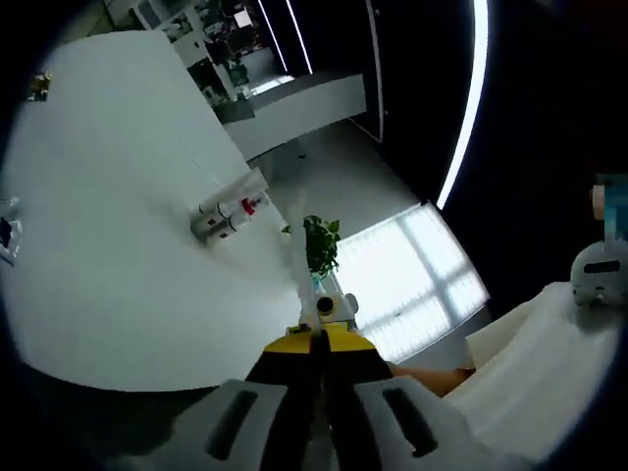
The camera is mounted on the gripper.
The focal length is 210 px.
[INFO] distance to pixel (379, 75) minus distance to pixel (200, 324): 188 centimeters
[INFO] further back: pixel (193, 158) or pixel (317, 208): pixel (317, 208)
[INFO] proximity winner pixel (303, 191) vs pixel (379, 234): pixel (379, 234)
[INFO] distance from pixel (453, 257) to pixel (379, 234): 113 centimeters
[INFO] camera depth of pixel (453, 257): 237 centimeters
